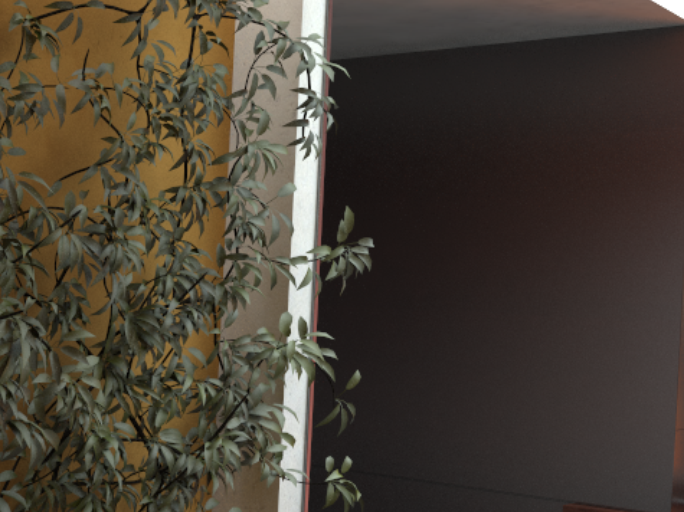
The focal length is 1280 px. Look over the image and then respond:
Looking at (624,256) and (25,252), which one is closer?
(25,252)

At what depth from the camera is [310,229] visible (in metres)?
3.80

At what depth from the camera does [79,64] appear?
335cm

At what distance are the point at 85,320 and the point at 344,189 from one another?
14.6 feet

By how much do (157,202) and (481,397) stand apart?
366 centimetres

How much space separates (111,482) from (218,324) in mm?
630

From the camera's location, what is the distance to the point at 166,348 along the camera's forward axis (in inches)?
144

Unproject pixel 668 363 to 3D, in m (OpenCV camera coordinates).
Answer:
(1.59, 0.53, 6.37)

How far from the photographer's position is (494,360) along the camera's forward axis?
6887 millimetres

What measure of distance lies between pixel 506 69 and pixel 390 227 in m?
1.08

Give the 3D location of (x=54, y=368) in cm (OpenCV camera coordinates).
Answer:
(-60, 23, 261)

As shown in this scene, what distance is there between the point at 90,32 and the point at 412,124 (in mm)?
4026

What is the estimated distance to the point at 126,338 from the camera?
315 cm

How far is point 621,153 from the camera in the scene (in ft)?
21.6

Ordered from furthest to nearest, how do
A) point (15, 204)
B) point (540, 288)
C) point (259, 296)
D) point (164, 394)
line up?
point (540, 288)
point (259, 296)
point (164, 394)
point (15, 204)

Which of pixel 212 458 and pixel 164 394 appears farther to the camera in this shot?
pixel 164 394

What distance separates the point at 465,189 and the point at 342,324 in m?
1.09

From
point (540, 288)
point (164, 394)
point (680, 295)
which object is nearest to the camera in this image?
point (164, 394)

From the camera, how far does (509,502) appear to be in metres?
6.80

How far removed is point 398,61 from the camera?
7.35 metres

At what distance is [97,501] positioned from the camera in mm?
3152

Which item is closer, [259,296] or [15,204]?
[15,204]

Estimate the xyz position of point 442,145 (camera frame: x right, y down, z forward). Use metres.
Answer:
(0.55, -0.60, 7.15)
